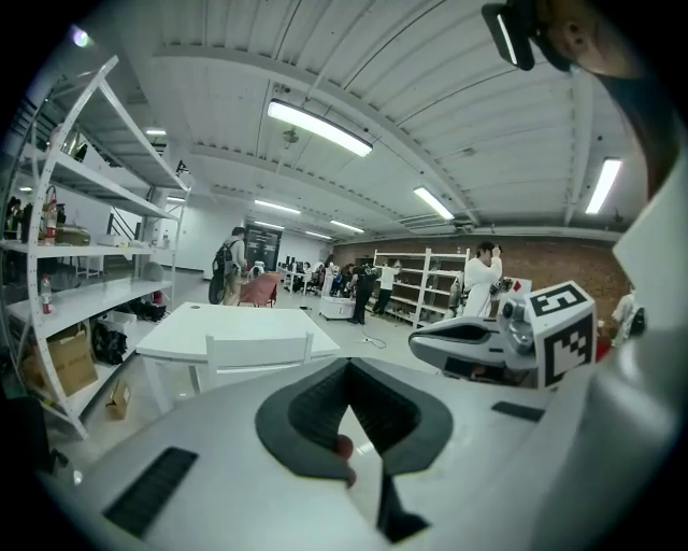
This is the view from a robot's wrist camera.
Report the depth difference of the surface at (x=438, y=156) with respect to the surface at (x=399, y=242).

About -3.3 meters

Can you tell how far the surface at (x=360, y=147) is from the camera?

About 1.6 meters

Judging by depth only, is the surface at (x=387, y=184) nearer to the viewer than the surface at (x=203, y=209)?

Yes

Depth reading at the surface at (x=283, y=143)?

About 2.1 meters

